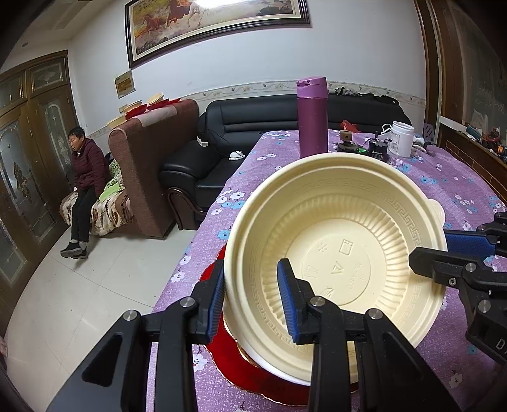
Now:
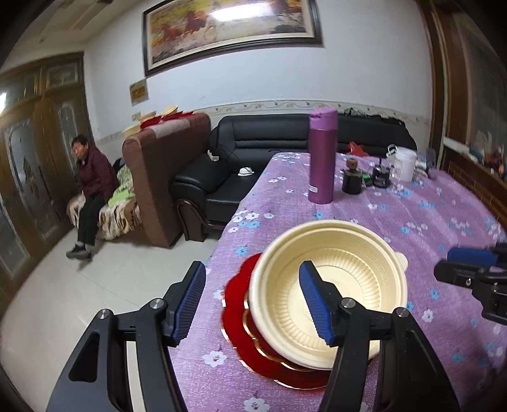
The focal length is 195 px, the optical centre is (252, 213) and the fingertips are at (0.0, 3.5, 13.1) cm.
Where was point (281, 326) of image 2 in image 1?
[269, 319]
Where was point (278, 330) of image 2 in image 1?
[260, 323]
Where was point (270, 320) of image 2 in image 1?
[249, 313]
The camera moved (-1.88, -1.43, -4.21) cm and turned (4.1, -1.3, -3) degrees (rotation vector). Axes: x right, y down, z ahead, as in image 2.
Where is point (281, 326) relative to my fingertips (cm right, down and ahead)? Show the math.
Same point in image 1: (269, 319)
Lens distortion: too large to triangulate
Depth by eye ≈ 16.4 cm
Right of the camera ≈ 2.8 cm
Down from the camera ≈ 10.9 cm
From the fingertips = (right, down, depth) - fingertips = (2.8, 10.9, 16.4) - (0.0, 3.5, 13.1) = (2.8, 7.4, 3.3) cm
Would closing now pinch that exact spot? no
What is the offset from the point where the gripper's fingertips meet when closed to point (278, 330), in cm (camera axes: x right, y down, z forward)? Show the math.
Same point in image 1: (260, 323)
Lens distortion: too large to triangulate
Depth by eye ≈ 14.5 cm
Right of the camera ≈ 2.2 cm
Down from the camera ≈ 10.0 cm
From the fingertips = (right, down, depth) - fingertips = (2.2, 10.0, 14.5) - (0.0, 3.5, 13.1) = (2.2, 6.5, 1.4) cm
Would closing now pinch that exact spot? no
